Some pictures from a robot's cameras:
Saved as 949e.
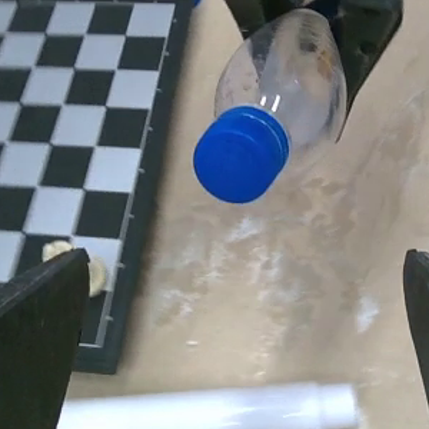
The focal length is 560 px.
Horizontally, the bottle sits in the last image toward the right.
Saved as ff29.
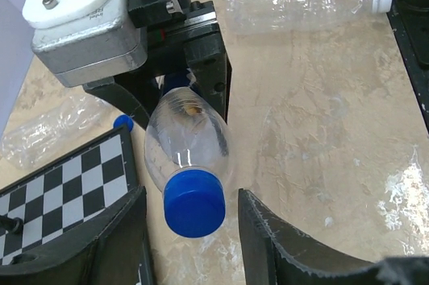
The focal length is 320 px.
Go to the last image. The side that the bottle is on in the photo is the right.
